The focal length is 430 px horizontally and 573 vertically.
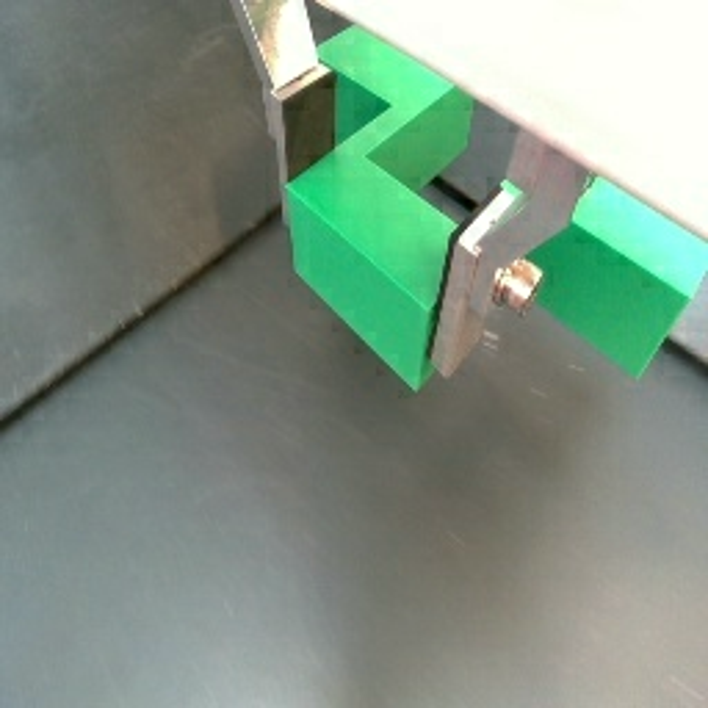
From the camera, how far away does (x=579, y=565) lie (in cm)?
17.5

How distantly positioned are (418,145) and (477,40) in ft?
0.412

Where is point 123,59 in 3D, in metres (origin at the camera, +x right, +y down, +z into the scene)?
(-0.113, -0.114, 0.218)

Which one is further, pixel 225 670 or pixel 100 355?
pixel 100 355

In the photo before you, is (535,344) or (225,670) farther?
(535,344)

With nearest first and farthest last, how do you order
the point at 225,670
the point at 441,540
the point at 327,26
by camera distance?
1. the point at 225,670
2. the point at 441,540
3. the point at 327,26

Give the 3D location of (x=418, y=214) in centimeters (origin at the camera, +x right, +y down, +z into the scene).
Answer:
(2.5, -3.7, 15.0)

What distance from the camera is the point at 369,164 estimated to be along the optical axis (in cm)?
16.5

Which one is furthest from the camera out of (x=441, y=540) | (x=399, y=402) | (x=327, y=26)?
(x=327, y=26)

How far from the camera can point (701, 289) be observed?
21.4 centimetres

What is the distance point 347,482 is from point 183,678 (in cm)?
8.3

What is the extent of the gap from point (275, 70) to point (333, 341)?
4.28 inches

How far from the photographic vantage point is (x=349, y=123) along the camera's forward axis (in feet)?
0.687

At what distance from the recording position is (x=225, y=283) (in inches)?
9.77

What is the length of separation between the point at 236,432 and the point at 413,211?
112mm

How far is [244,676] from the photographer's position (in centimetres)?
15.6

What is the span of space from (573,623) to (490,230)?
126 millimetres

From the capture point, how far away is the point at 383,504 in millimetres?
187

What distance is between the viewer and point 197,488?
190 mm

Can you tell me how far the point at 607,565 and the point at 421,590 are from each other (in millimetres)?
77

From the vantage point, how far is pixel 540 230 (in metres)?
0.101

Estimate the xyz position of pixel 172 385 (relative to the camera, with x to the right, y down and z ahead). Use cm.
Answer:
(-8.6, 1.1, 21.5)

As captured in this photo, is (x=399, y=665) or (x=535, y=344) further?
(x=535, y=344)
